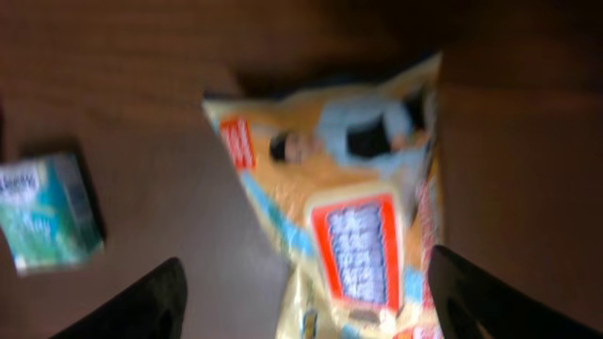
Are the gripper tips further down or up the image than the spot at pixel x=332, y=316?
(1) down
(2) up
2
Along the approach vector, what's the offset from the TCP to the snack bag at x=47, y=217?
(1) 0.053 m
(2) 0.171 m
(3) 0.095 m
3
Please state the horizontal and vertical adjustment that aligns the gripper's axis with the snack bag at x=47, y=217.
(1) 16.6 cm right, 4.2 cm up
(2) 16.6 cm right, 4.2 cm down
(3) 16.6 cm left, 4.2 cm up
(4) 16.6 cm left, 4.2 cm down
4
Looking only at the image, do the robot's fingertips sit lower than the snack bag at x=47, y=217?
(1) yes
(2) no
1
